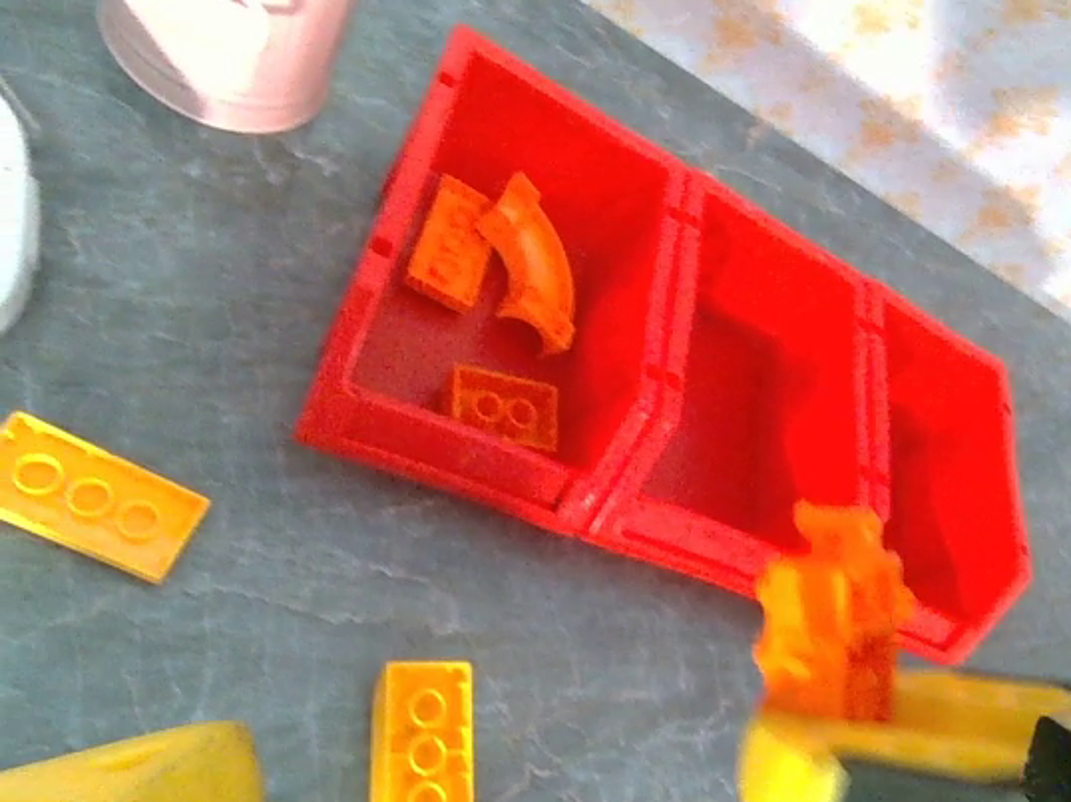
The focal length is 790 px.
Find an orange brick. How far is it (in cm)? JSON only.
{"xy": [423, 713], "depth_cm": 28.3}
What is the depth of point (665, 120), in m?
0.506
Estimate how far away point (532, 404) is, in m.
0.355
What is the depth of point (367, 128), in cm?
37.8
